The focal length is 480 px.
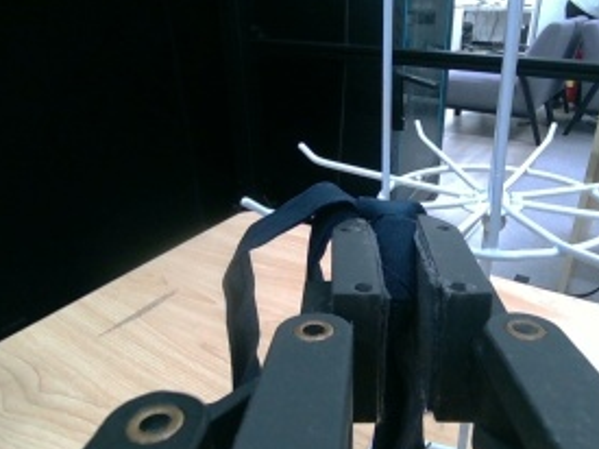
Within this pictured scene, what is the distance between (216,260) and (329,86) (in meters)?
0.918

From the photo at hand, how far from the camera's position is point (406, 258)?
0.331ft

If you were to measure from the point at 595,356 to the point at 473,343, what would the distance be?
394 mm

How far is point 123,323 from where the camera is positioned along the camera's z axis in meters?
0.472

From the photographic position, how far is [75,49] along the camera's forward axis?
110.5cm

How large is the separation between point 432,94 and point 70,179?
1.238 m

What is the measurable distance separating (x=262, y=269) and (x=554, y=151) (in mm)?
2899

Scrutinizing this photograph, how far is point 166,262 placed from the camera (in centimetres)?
57.1

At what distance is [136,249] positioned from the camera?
4.471 feet

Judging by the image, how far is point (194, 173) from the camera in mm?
1462

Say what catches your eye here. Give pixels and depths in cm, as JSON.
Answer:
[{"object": "dark fabric strap", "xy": [388, 234], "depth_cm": 10.8}]

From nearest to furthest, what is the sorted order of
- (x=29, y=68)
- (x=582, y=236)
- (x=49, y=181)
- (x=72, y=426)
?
(x=72, y=426), (x=29, y=68), (x=49, y=181), (x=582, y=236)

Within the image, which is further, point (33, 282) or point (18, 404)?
point (33, 282)

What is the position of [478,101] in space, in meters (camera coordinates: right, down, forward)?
(1.192, -0.821, 3.047)

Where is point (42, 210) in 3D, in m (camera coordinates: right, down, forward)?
(-0.571, -0.031, 1.133)

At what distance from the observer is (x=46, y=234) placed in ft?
3.791

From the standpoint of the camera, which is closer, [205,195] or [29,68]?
[29,68]

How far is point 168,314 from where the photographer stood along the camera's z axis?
0.481m
